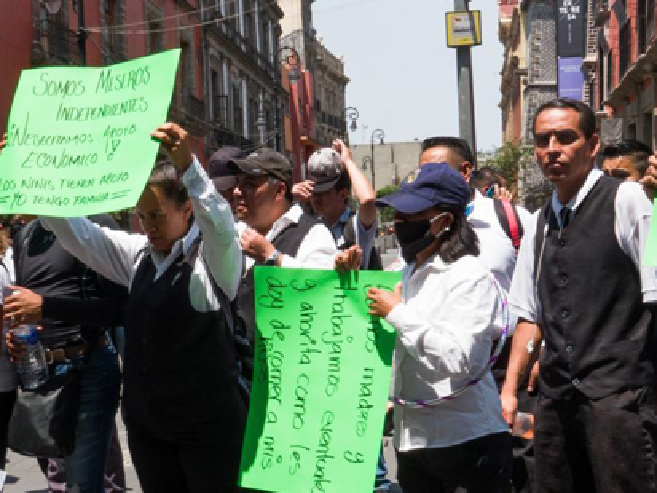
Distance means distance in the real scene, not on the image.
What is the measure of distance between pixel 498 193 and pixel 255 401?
136 inches

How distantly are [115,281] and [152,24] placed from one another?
2753 cm

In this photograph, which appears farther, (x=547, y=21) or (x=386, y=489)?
(x=547, y=21)

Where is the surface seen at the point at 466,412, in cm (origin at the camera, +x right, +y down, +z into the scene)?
(39, 47, 350)

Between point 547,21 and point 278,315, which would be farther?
point 547,21

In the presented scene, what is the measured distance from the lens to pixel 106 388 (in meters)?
4.31

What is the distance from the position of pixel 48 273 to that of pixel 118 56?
77.8 feet

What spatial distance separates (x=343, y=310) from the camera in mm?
3668

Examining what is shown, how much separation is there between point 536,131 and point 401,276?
72 centimetres

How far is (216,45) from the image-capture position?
129ft

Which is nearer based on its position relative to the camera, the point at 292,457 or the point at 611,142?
the point at 292,457

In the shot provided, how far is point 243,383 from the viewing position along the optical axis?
15.8 ft

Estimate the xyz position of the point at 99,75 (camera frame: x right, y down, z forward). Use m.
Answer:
(-0.74, -0.55, 3.90)

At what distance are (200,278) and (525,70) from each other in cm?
6912

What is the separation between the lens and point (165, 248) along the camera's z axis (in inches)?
153

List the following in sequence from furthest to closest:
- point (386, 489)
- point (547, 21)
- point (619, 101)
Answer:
point (547, 21), point (619, 101), point (386, 489)

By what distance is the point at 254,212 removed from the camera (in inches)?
200

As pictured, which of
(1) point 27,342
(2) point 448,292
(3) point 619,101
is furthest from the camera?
(3) point 619,101

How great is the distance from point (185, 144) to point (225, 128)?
36.5m

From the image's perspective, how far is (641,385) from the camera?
3.85m

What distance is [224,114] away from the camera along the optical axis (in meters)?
40.8

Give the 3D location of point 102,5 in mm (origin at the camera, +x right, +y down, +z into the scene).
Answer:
(-4988, -5306, 26724)

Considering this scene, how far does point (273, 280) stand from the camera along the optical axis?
12.3 ft
